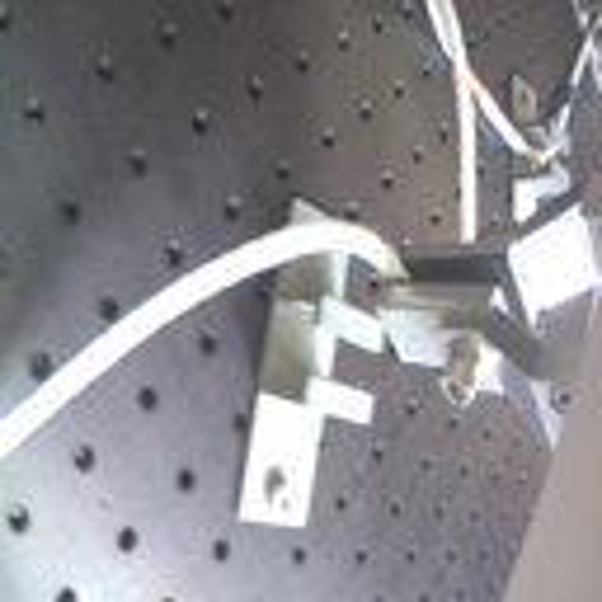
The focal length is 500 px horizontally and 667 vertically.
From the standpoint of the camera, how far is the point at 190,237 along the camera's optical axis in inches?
6.20

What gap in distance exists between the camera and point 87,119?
0.137 m

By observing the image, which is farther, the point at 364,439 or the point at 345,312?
the point at 364,439

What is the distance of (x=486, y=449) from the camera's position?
25.9 centimetres

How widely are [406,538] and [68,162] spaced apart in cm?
18.4

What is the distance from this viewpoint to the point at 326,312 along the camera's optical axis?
0.153 meters

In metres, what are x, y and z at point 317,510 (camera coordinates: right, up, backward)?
(0.008, -0.060, -0.189)

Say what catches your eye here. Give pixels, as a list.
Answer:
- cable [157,312]
- fixture [308,331]

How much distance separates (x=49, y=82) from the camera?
0.130 metres

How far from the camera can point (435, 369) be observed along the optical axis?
0.758 feet

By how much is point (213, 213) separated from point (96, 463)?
7.1 cm

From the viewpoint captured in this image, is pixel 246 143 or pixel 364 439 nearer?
pixel 246 143

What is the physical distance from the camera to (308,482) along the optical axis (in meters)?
0.181

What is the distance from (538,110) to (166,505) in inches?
11.57

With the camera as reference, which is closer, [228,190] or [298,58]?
[228,190]

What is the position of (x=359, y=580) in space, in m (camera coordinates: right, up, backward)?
(0.027, -0.089, -0.202)

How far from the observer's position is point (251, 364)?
171 mm

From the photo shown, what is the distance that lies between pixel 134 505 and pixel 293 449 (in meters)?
0.059
